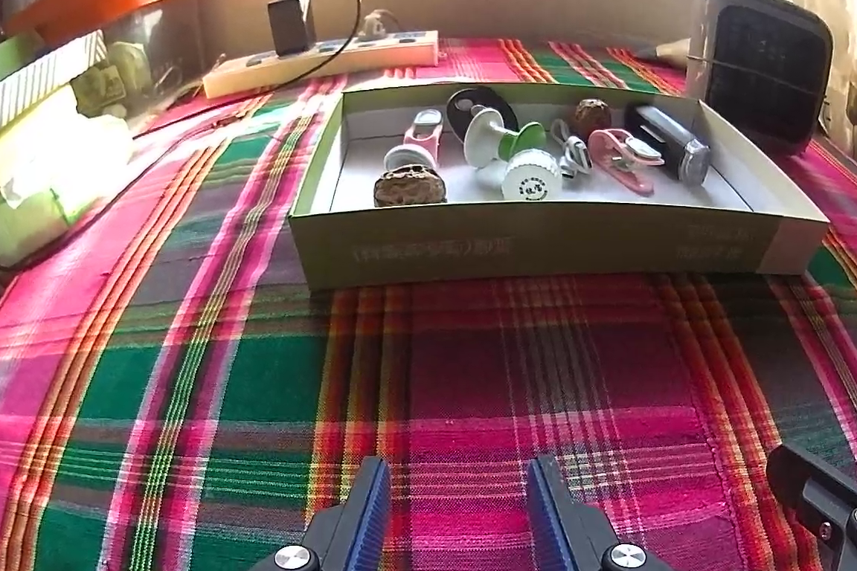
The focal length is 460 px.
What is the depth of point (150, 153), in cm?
29.2
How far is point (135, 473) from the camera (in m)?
0.125
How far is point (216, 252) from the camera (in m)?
0.198
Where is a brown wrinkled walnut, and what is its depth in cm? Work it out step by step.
Pixel: (409, 184)
Opposite edges: (374, 187), (443, 182)
Apparent size = √((443 - 374)² + (187 - 182)²) = 69 px
Real size ≈ 2.8 cm
Distance from the camera = focal length · real size / apparent size = 460 · 2.8 / 69 = 18.7 cm
